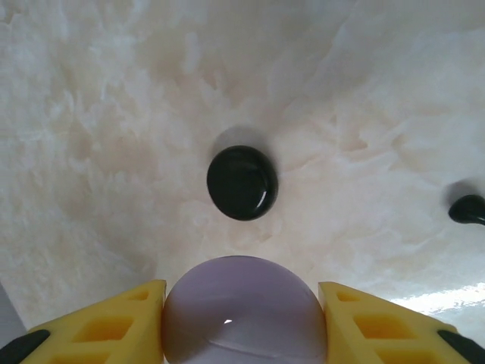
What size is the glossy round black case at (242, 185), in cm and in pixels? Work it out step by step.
Physical span ≈ 4.7 cm
Opposite edges: (242, 145), (242, 220)
Span in the image = 220 − 145 = 75 px
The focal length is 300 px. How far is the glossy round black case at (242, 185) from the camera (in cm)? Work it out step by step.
Depth = focal length × physical span ÷ span in the image = 300 × 4.7 ÷ 75 = 18.8 cm
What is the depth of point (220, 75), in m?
0.195
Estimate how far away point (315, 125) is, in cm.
17.4
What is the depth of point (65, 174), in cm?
30.7
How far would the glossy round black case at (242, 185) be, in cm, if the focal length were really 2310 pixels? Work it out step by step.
Depth = focal length × physical span ÷ span in the image = 2310 × 4.7 ÷ 75 = 144.8 cm
